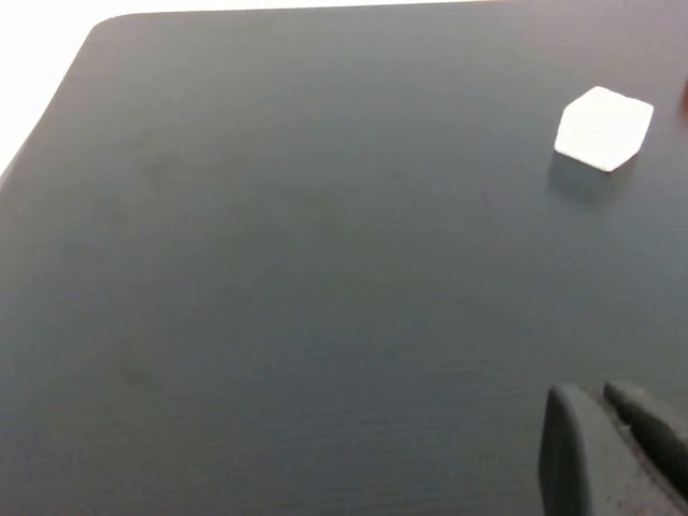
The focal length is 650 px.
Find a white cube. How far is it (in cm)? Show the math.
Position in the image: (603, 126)
Edges: (562, 115), (642, 142)
Span in pixels = √((642 - 562)² + (142 - 115)²) = 84 px
True span ≈ 4.6 cm
Distance = focal length · true span / span in pixels = 650 · 4.6 / 84 = 35.6 cm
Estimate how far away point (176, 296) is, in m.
0.289
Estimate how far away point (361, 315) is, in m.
0.278
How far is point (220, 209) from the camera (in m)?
0.338
